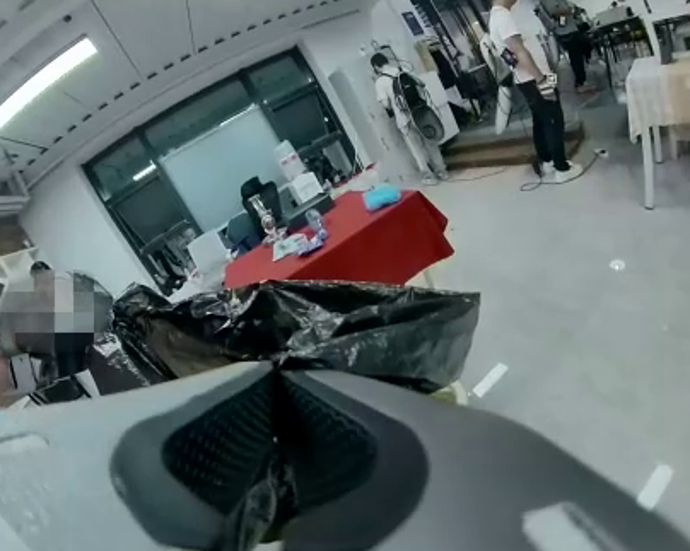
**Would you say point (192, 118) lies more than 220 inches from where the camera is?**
No.

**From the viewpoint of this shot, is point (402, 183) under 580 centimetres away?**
Yes.

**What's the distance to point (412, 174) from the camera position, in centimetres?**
351.8 centimetres.

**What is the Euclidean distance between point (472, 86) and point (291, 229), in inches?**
200.7 inches.

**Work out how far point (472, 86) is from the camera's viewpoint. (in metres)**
4.070 metres.

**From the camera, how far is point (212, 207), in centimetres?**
317.3 centimetres.

